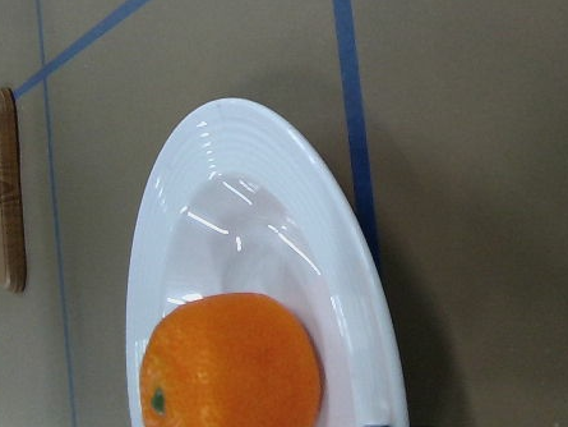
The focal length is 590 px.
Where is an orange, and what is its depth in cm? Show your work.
Position in the image: (229, 372)
Edges: (141, 370), (319, 370)
Size in pixels = 319 - 141 = 178 px
Actual size ≈ 6.2 cm
Depth = focal length × actual size / size in pixels = 590 × 6.2 / 178 = 20.6 cm
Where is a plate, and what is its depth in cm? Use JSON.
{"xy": [245, 211], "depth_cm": 24.3}
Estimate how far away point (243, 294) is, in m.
0.223
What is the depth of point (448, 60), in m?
0.190
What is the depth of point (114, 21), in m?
0.398
